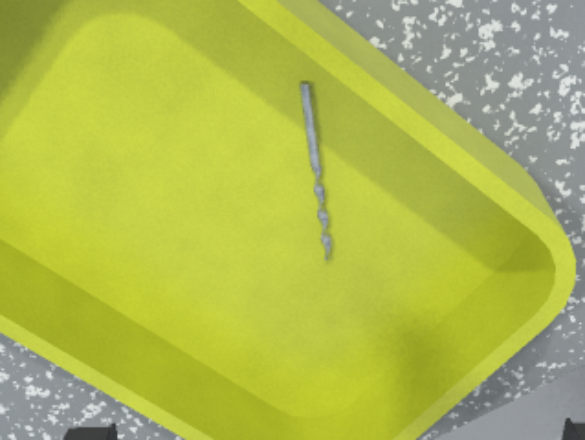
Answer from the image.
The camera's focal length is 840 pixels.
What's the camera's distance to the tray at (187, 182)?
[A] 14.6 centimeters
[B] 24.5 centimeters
B
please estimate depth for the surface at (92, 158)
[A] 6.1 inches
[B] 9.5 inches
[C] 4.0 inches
B
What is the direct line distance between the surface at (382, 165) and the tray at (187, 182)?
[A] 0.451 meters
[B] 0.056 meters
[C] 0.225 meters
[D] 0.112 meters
B
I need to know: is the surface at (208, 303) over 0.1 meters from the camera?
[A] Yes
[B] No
A
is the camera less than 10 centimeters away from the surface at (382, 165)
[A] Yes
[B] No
B
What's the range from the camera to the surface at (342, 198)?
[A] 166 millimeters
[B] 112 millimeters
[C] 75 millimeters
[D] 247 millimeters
D
